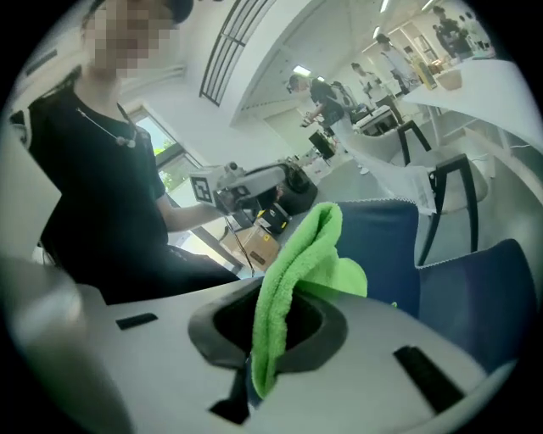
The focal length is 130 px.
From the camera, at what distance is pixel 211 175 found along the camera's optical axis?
21.0cm

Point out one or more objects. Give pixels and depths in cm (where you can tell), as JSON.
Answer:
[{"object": "blue chair", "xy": [399, 246]}, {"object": "cloth", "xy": [293, 270], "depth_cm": 7.6}]

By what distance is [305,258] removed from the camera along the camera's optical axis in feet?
0.256

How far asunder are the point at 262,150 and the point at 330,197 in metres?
1.980

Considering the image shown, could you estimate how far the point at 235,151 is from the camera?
8.204 feet

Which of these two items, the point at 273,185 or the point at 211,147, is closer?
the point at 273,185

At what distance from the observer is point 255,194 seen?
21.2 centimetres

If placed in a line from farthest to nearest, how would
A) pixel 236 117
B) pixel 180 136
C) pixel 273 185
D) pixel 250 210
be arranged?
pixel 236 117 > pixel 180 136 > pixel 250 210 > pixel 273 185

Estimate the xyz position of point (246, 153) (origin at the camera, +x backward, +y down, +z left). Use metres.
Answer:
(-2.626, -1.350, 0.538)

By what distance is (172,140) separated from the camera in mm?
2031

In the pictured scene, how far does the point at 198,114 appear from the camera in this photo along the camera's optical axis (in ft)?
6.935

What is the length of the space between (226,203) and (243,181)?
0.182 feet

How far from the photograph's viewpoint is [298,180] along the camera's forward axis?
1998 mm

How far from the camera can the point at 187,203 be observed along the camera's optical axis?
2.119 metres

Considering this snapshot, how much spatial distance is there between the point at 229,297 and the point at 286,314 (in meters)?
0.042

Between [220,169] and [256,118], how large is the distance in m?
3.661

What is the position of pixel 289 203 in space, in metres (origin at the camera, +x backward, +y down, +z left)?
(-2.129, -0.190, -0.317)

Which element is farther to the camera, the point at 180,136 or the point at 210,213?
the point at 180,136
